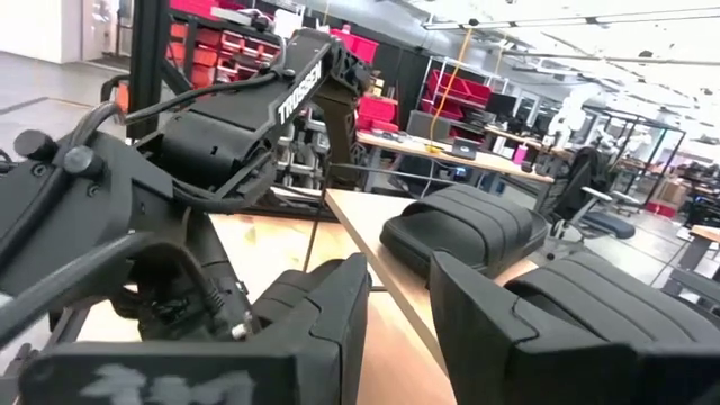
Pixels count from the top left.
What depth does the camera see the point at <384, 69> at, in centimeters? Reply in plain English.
From where the picture was taken, the point at <384, 69> is about 487.9 cm away.

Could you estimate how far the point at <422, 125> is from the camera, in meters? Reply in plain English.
The point at <422, 125> is at a depth of 3.097 m.

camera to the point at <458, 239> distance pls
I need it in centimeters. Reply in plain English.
From the lens, the point at <458, 239> is about 28.3 cm away.

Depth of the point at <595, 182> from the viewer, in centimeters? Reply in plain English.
In camera coordinates, the point at <595, 182> has a depth of 333.0 cm.

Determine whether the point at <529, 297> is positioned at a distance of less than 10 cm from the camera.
no

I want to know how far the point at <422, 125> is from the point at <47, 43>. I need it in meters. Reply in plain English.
The distance from the point at <422, 125> to the point at <47, 43> is 4.275 m.

